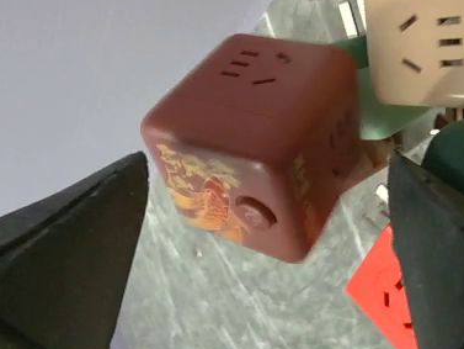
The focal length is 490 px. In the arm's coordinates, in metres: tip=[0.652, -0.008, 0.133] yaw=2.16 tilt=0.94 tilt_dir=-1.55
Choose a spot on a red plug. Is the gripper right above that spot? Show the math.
Red plug: pixel (376, 287)
Going straight down, the gripper lands at: (265, 166)
Gap right in the picture ≈ 0.008 m
Gap up in the picture ≈ -0.076 m
Picture right, in the arm's axes = (cos(yaw), sin(yaw)) = (cos(2.16), sin(2.16)) = (-0.556, 0.831)
Picture up, in the arm's axes = (-sin(yaw), cos(yaw)) = (-0.831, -0.556)
Move = gap right × picture right + gap up × picture up = 0.008 × (-0.556, 0.831) + (-0.076) × (-0.831, -0.556) = (0.059, 0.049) m
Goal = tip + move = (0.652, -0.008) + (0.059, 0.049) = (0.711, 0.041) m
Distance to move = √(0.059² + 0.049²) = 0.077 m
Lined up (within 0.02 m)? 0.077 ≥ 0.02, so no
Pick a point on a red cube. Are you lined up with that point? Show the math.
Red cube: pixel (252, 139)
Going straight down, the gripper lands at: (265, 166)
Gap right in the picture ≈ 0.007 m, after correcting for the viewing angle (in raw pixels, the point is left of the landing spot)
Gap up in the picture ≈ 0.016 m
Picture right, in the arm's axes = (cos(yaw), sin(yaw)) = (cos(2.16), sin(2.16)) = (-0.556, 0.831)
Picture up, in the arm's axes = (-sin(yaw), cos(yaw)) = (-0.831, -0.556)
Move = gap right × picture right + gap up × picture up = 0.007 × (-0.556, 0.831) + 0.016 × (-0.831, -0.556) = (-0.017, -0.003) m
Goal = tip + move = (0.652, -0.008) + (-0.017, -0.003) = (0.635, -0.011) m
Distance to move = √((-0.017)² + (-0.003)²) = 0.017 m
Lined up (within 0.02 m)? 0.017 < 0.02, so yes
